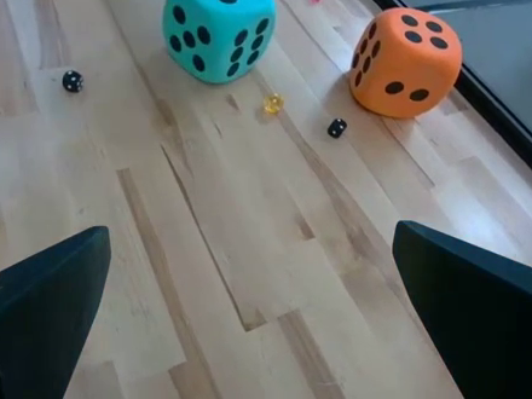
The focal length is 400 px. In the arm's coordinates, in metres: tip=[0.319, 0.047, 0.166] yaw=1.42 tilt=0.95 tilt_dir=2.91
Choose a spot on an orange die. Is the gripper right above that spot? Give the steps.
Orange die: pixel (408, 59)
Spot straight below the gripper: (207, 358)
Gap right in the image: about 0.170 m
Gap up in the image: about 0.243 m
Image right, in the arm's axes = (cos(yaw), sin(yaw)) = (cos(1.42), sin(1.42)) = (0.150, 0.989)
Image up, in the arm's axes = (-sin(yaw), cos(yaw)) = (-0.989, 0.150)
Move = gap right * image right + gap up * image up = 0.170 * (0.150, 0.989) + 0.243 * (-0.989, 0.150) = (-0.215, 0.205) m
Target = tip + move = (0.319, 0.047) + (-0.215, 0.205) = (0.104, 0.252) m
Distance to move = sqrt((-0.215)^2 + 0.205^2) = 0.297 m
Lined up (within 0.02 m)? 0.297 >= 0.02, so no
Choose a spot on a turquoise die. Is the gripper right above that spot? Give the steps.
Turquoise die: pixel (219, 7)
Spot straight below the gripper: (207, 358)
Gap right in the image: about -0.005 m, ignoring height (the point only appears right of the landing spot because of the viewpoint)
Gap up in the image: about 0.252 m
Image right, in the arm's axes = (cos(yaw), sin(yaw)) = (cos(1.42), sin(1.42)) = (0.150, 0.989)
Image up, in the arm's axes = (-sin(yaw), cos(yaw)) = (-0.989, 0.150)
Move = gap right * image right + gap up * image up = -0.005 * (0.150, 0.989) + 0.252 * (-0.989, 0.150) = (-0.250, 0.033) m
Target = tip + move = (0.319, 0.047) + (-0.250, 0.033) = (0.069, 0.080) m
Distance to move = sqrt((-0.250)^2 + 0.033^2) = 0.252 m
Lined up (within 0.02 m)? 0.252 >= 0.02, so no
